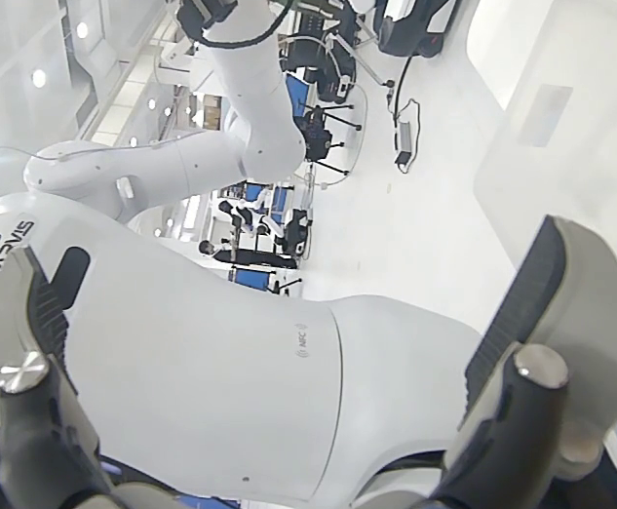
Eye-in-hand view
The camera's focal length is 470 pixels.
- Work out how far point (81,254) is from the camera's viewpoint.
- I'd say 0.42 m.
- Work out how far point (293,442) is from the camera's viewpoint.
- I'd say 0.44 m.
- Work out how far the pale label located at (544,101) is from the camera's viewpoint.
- I'd say 0.43 m.
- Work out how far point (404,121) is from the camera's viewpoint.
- I'd say 2.76 m.
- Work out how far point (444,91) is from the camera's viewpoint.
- I'd say 2.30 m.
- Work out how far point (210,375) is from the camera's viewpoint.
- I'd say 0.43 m.
